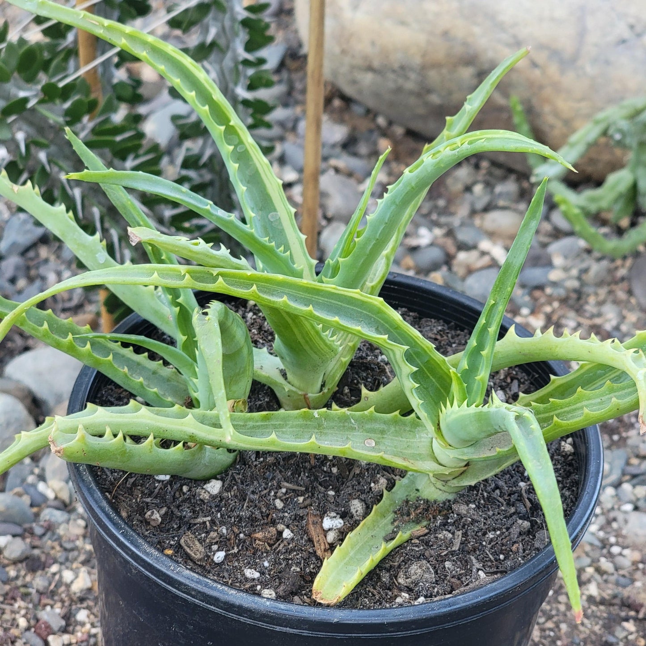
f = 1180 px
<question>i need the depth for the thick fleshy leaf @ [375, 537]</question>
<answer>approximately 47.8 cm</answer>
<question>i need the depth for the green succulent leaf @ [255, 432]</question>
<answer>approximately 46.0 cm</answer>
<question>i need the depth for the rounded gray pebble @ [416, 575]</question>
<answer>approximately 47.7 cm</answer>
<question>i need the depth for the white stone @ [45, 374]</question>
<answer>approximately 75.1 cm</answer>
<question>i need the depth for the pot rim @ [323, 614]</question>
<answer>approximately 43.5 cm</answer>
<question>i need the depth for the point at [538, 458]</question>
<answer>approximately 39.0 cm</answer>
